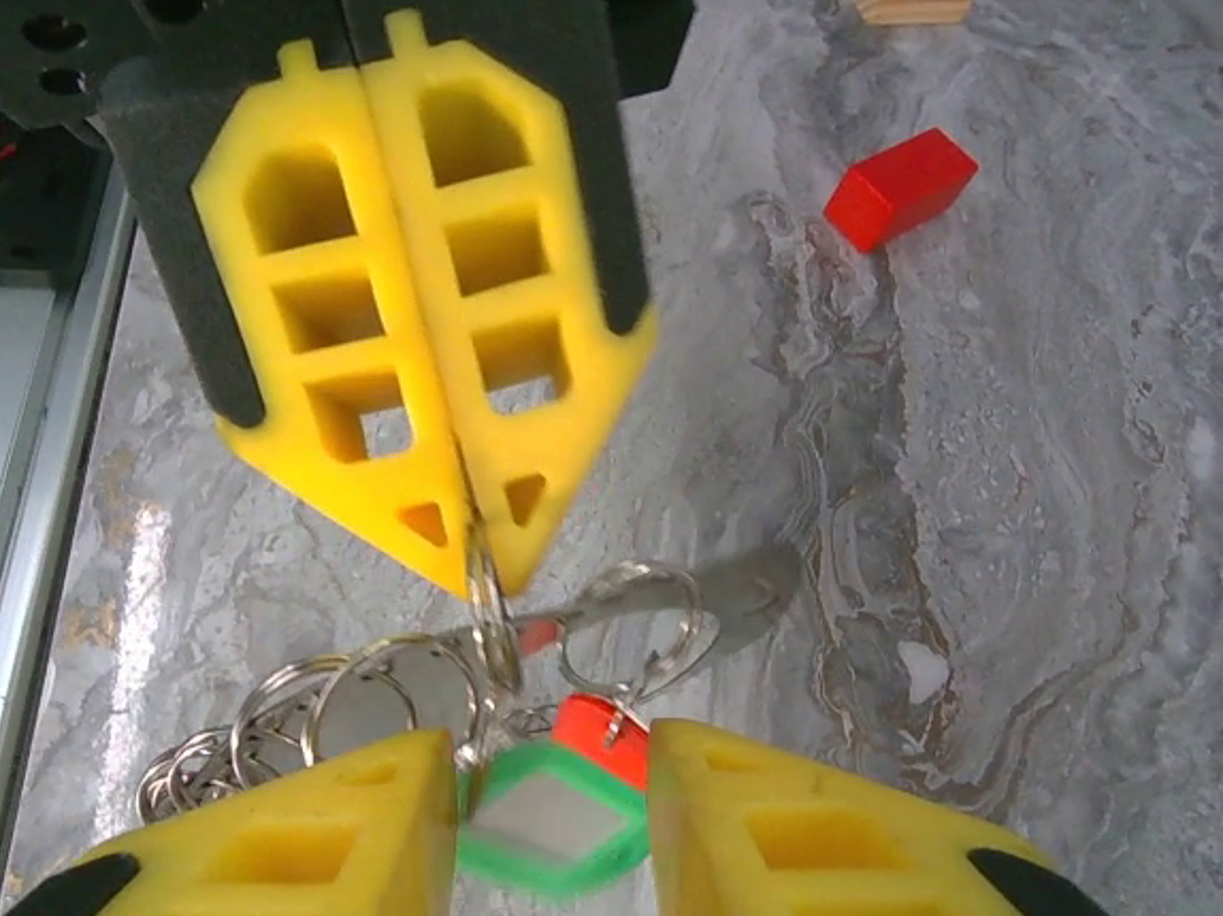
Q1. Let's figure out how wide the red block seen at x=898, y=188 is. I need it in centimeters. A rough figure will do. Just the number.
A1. 4

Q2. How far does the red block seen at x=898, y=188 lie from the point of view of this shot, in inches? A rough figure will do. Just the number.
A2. 14

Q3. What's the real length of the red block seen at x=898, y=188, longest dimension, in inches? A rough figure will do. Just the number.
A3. 3

